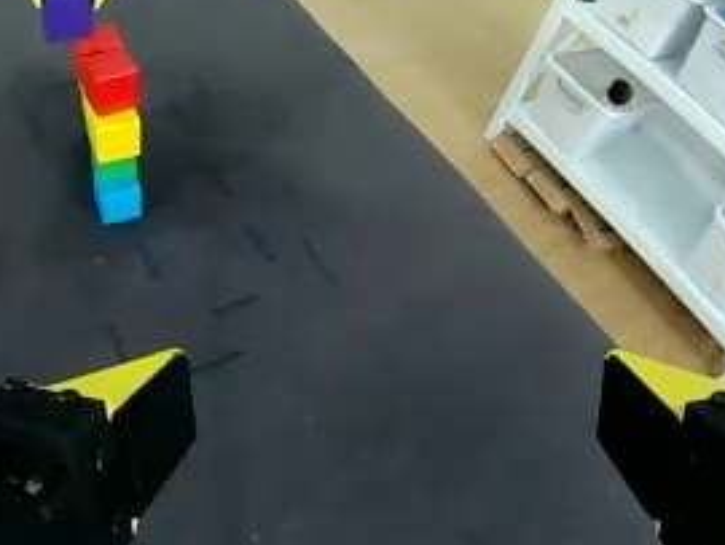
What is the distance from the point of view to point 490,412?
1.277ft

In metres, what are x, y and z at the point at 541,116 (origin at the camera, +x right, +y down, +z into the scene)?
(0.557, -0.478, 1.665)

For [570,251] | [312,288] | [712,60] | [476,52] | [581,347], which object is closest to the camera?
[312,288]

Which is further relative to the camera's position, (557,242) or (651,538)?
(557,242)

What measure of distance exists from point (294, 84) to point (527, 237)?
1.188 m

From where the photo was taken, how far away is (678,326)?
1523 millimetres

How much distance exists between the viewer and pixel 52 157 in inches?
16.09

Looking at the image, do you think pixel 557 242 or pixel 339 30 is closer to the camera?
pixel 557 242

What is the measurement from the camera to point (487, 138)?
1.819m

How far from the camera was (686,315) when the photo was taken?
155.6cm

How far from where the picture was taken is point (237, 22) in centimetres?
58.9

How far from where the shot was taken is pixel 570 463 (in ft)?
1.237

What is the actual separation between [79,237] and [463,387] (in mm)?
294

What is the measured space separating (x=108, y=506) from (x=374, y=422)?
0.970 ft

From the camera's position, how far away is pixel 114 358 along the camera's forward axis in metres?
0.337

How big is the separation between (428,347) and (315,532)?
0.160 m

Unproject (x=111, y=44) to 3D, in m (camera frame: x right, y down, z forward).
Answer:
(-0.170, -0.142, 0.328)

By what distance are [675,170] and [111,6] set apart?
1.777 m

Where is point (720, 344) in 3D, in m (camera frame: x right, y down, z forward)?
(1.094, 0.276, 1.514)

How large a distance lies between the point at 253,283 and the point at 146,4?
38.6 centimetres

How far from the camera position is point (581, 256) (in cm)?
161.0

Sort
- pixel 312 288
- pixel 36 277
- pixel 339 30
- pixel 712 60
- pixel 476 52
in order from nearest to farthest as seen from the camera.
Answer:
1. pixel 36 277
2. pixel 312 288
3. pixel 712 60
4. pixel 339 30
5. pixel 476 52

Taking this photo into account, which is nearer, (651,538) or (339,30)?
(651,538)
